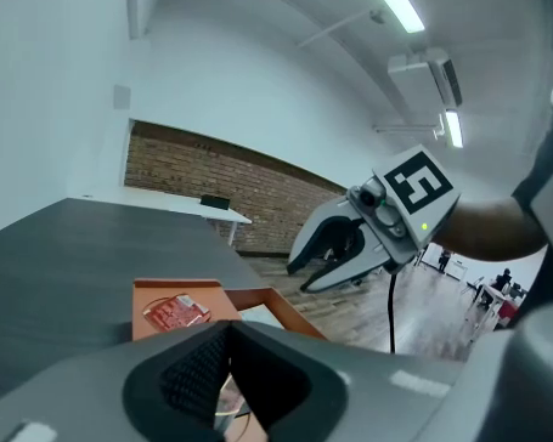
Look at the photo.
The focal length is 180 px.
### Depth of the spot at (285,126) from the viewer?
Approximately 202.8 centimetres.

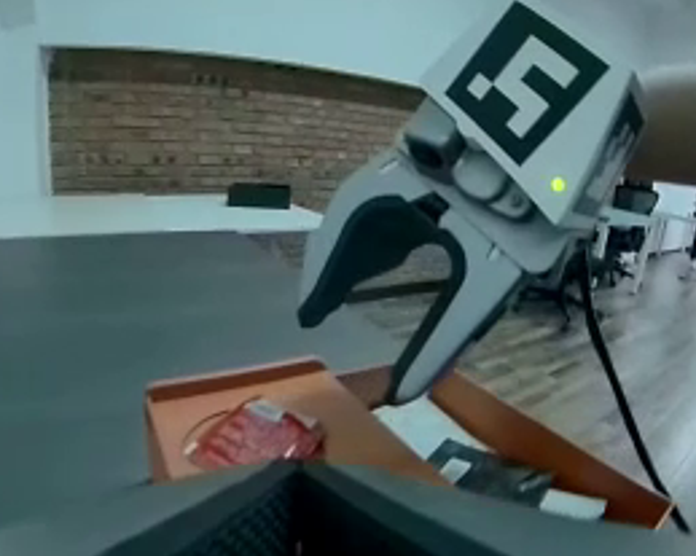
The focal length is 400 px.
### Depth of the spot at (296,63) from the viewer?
Approximately 174.1 centimetres.

